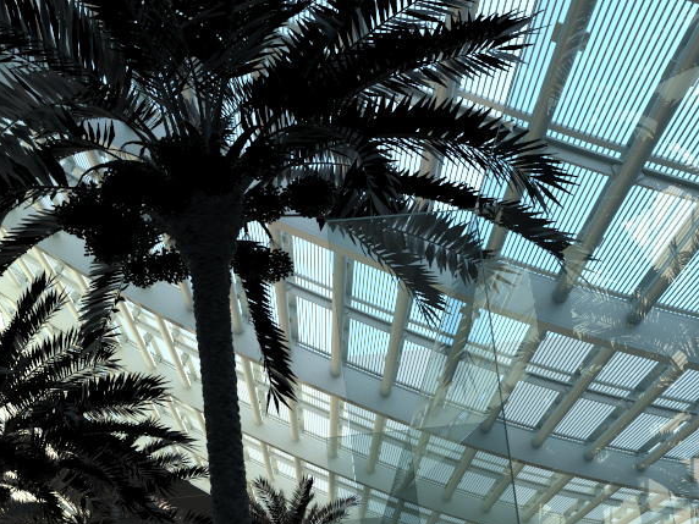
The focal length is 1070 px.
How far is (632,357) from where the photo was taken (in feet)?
6.97

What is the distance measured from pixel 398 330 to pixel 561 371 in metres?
0.95

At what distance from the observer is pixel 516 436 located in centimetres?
326

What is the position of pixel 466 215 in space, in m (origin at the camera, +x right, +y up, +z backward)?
(0.39, 0.15, -3.73)

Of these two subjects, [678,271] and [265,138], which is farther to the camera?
[265,138]

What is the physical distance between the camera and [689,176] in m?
1.81

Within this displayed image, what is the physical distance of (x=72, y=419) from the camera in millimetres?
11093

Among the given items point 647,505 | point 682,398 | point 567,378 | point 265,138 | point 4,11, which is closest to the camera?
point 682,398

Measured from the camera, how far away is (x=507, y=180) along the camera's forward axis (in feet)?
10.5

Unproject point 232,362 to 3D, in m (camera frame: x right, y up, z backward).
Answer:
(-0.77, -0.66, -7.11)

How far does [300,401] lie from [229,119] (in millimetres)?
14339

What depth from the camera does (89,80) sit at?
24.2 feet

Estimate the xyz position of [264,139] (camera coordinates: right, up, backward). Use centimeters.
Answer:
(-53, 73, -701)

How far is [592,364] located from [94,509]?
14699 mm

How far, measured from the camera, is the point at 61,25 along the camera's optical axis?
6.76m

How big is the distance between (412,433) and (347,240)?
0.70 metres

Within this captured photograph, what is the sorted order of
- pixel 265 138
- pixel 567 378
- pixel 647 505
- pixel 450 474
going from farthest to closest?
pixel 265 138 → pixel 450 474 → pixel 567 378 → pixel 647 505

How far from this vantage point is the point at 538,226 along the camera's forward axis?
2857mm

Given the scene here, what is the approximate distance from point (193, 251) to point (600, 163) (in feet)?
17.2

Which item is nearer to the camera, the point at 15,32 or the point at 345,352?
the point at 345,352

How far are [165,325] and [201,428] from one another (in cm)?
774

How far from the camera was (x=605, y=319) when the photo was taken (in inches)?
90.4
